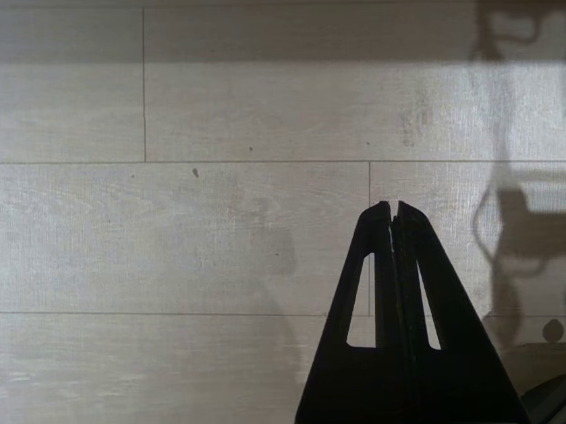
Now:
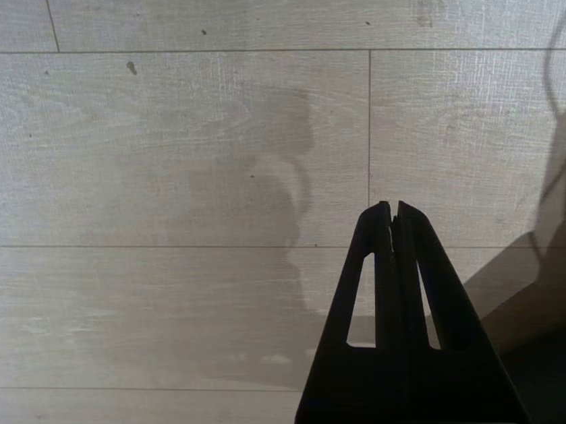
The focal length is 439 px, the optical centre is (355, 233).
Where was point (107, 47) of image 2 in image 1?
[180, 159]
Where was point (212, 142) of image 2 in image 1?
[248, 227]
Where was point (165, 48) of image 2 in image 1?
[222, 159]
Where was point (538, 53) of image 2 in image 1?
[491, 164]
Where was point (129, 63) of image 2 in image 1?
[194, 170]
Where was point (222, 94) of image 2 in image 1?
[259, 191]
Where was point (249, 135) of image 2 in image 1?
[277, 222]
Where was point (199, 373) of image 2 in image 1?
out of view
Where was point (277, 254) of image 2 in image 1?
[292, 321]
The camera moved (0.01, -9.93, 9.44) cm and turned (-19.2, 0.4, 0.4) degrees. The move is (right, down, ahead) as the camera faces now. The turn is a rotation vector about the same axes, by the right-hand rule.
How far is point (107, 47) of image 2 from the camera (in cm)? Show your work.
Match in image 1: (180, 159)
Lens distortion: small
Without the rotation = (180, 159) rotated by (19.2, -0.4, -0.4) degrees = (153, -7)
Parallax in y = -7 − 47 = -54 px
Pixels from centre = -7 − 233 = -240 px
Depth = (focal length × move down − pixels from centre × move ahead) / parallax = (439 × (-9.93) − (-240) × 9.44) / (-54) = (-4359.27 − (-2265.6)) / (-54) = -2093.67 / (-54) = 38.8 cm
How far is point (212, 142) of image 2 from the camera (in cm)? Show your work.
Match in image 1: (248, 227)
Lens distortion: small
Without the rotation = (248, 227) rotated by (19.2, -0.4, -0.4) degrees = (237, 74)
Parallax in y = 74 − 142 = -68 px
Pixels from centre = 74 − 233 = -159 px
Depth = (focal length × move down − pixels from centre × move ahead) / parallax = (439 × (-9.93) − (-159) × 9.44) / (-68) = (-4359.27 − (-1500.96)) / (-68) = -2858.31 / (-68) = 42.0 cm
